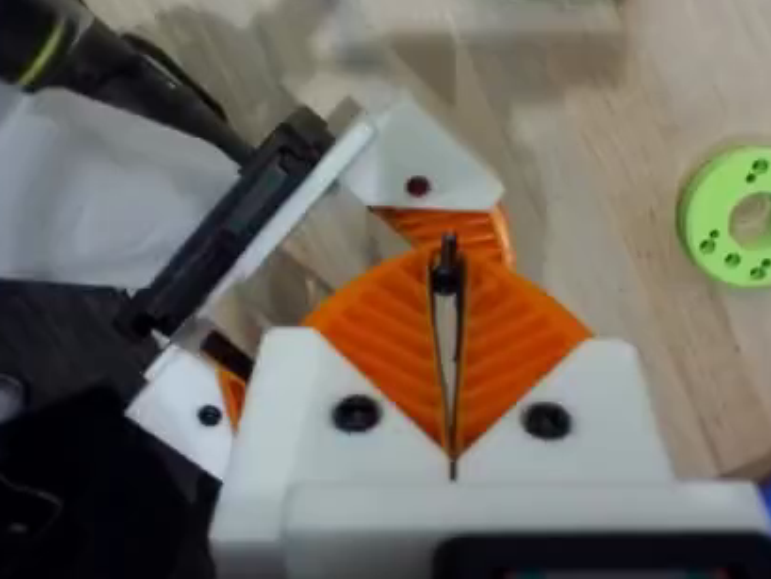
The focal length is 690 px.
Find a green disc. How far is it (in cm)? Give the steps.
Position in the image: (751, 208)
Edges: (747, 287), (755, 148)
Apparent size = sqrt((755 - 747)^2 + (287 - 148)^2) = 139 px
Physical size: about 8.8 cm
Depth = focal length * physical size / apparent size = 690 * 8.8 / 139 = 43.7 cm
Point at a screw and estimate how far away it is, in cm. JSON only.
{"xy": [210, 413], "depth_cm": 28.4}
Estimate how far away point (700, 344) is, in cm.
46.9
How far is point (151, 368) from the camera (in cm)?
28.0
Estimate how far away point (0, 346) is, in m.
1.432
